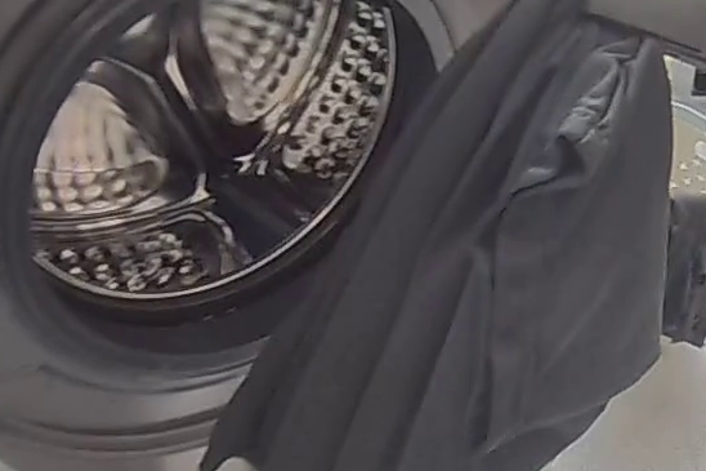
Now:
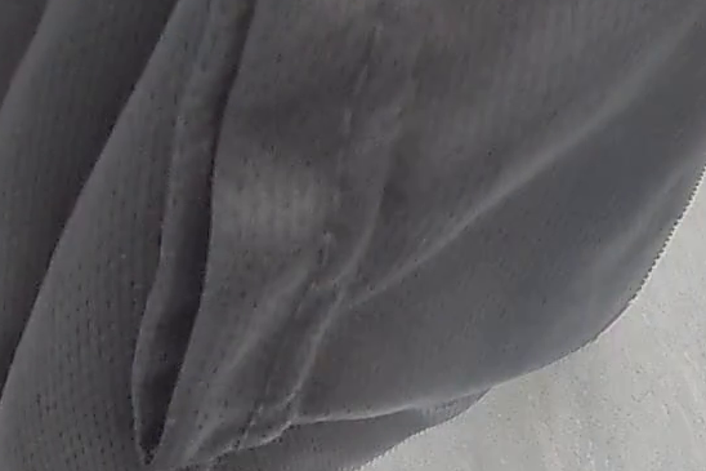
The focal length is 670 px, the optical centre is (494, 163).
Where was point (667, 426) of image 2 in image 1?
out of view
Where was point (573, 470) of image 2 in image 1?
out of view
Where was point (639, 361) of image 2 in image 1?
out of view
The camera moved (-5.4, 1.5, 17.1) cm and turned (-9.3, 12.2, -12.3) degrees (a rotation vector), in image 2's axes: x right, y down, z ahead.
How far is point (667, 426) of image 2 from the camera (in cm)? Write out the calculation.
Match in image 1: out of view, so can't triangulate
Depth by eye ≈ 94.0 cm
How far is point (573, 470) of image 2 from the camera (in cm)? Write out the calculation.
Match in image 1: out of view, so can't triangulate
Depth by eye ≈ 77.8 cm
